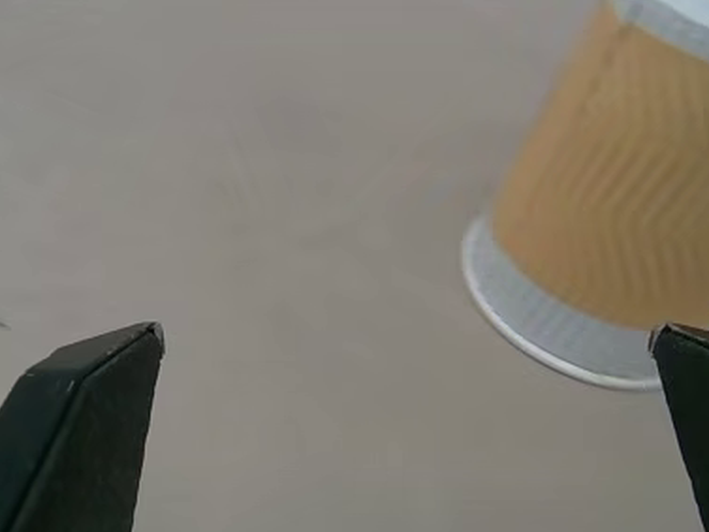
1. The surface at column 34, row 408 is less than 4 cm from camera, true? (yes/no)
no
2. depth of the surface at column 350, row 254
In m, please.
Close to 0.196 m.
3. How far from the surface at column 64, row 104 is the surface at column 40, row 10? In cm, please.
It's about 6.0 cm.
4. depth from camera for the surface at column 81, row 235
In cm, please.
Roughly 18.4 cm from the viewpoint.
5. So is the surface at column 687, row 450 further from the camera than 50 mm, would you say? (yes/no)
yes
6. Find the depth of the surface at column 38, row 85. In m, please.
0.226 m from the camera.
